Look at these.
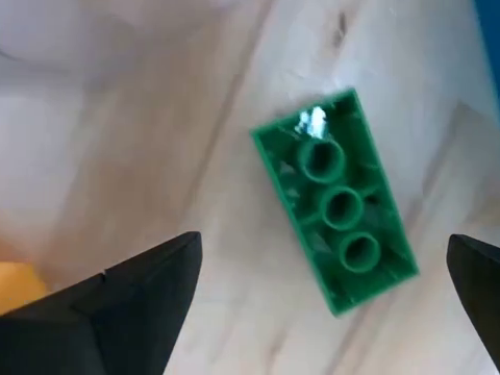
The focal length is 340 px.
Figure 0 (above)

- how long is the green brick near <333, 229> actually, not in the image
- 0.064 m
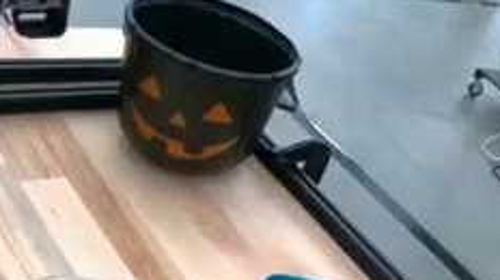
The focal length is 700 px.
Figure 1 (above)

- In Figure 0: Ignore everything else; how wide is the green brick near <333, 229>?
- 0.031 m
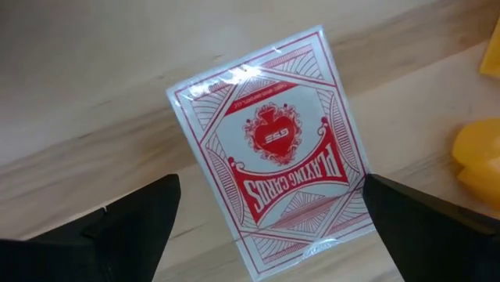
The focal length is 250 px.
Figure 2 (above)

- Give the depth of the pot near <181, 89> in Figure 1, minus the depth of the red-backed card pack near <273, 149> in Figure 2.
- 0.532 m
